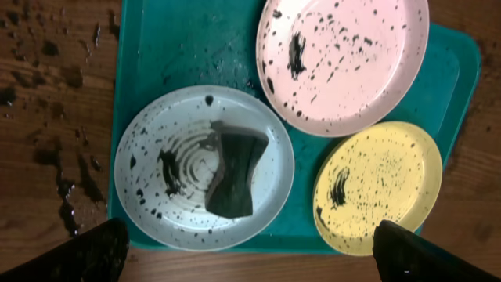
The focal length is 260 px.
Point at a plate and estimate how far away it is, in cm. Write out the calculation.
Pixel: (380, 177)
Edges: (314, 221), (439, 152)
Span in pixels = sqrt((439 - 314)^2 + (221 - 152)^2) = 143 px
Physical span: about 18.7 cm
Distance from the camera = focal length * physical span / span in pixels = 260 * 18.7 / 143 = 34.0 cm
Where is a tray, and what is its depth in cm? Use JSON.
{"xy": [186, 47], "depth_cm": 24.7}
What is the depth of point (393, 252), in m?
0.082
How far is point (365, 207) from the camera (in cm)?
34.5
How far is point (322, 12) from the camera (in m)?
0.251
